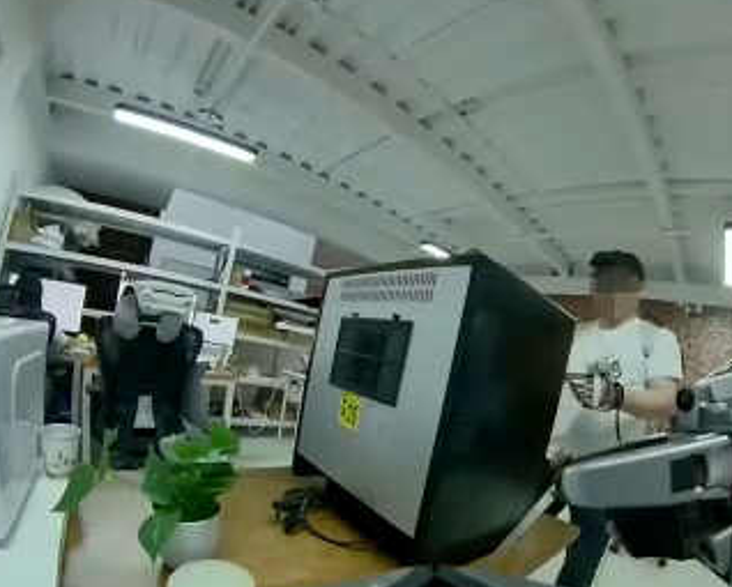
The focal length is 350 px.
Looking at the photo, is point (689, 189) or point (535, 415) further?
point (689, 189)

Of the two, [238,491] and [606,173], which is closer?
[238,491]

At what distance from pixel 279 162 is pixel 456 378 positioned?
3784mm

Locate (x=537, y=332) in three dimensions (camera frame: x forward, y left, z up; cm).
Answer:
(54.0, -28.4, -5.4)

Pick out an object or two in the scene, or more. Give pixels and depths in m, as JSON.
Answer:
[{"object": "cup", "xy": [208, 585], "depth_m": 0.234}]

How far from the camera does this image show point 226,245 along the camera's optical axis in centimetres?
338.1

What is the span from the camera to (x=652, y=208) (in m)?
2.640

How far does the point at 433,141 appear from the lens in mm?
2919

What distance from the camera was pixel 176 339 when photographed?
5.283ft

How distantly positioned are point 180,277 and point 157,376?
1777 millimetres

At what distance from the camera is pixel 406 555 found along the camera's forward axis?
39.8 centimetres

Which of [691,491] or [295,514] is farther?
[295,514]

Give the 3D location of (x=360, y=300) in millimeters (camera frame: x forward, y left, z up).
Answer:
(658, 11, -12)

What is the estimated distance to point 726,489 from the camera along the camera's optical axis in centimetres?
11.5

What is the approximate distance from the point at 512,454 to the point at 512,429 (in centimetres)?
5.0

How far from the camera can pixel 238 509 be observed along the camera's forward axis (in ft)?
1.801

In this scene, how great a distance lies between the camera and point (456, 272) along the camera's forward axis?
485mm

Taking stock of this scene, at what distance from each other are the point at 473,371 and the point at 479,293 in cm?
10.6
